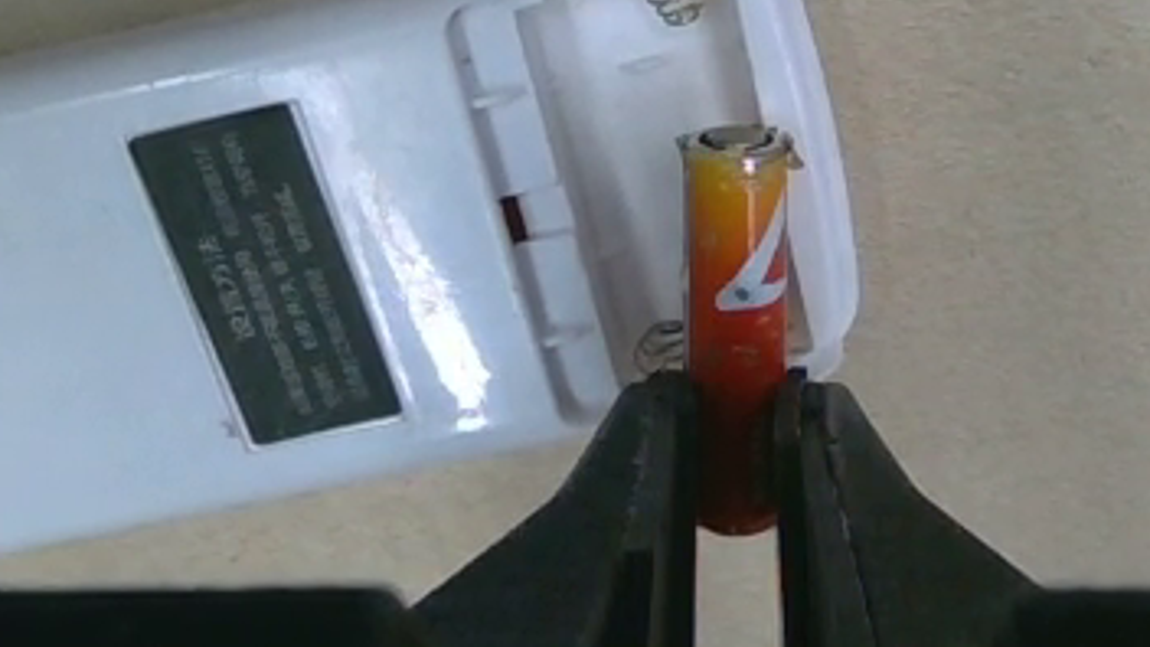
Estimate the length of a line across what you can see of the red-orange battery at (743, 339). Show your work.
Real span ~ 4.2 cm
Edges: (737, 125), (749, 530)
Span in pixels = sqrt((749 - 737)**2 + (530 - 125)**2) = 405 px
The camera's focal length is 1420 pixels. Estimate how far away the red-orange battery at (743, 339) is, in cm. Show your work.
Depth = focal length * real span / span in pixels = 1420 * 4.2 / 405 = 14.7 cm
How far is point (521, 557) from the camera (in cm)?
8.8
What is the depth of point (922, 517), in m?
0.094
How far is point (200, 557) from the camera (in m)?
0.175
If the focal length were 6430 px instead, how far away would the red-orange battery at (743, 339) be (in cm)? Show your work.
Depth = focal length * real span / span in pixels = 6430 * 4.2 / 405 = 66.7 cm
